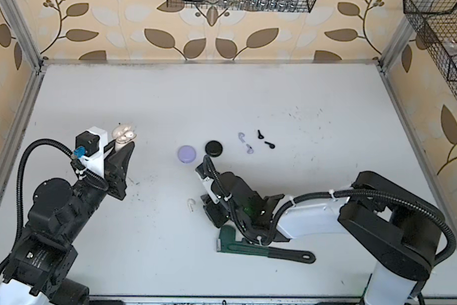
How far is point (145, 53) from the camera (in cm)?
122.8
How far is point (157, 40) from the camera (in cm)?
119.4
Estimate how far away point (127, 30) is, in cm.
116.4
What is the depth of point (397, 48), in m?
1.185
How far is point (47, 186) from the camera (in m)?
0.549
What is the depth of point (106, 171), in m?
0.631
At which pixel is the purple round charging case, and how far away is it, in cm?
(185, 154), 99.5 cm
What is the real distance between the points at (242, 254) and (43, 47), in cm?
90.0
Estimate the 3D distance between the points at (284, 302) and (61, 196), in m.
0.542
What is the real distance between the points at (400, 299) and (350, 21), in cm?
80.2
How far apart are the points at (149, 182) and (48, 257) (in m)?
0.428
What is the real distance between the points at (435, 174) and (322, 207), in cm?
66.9
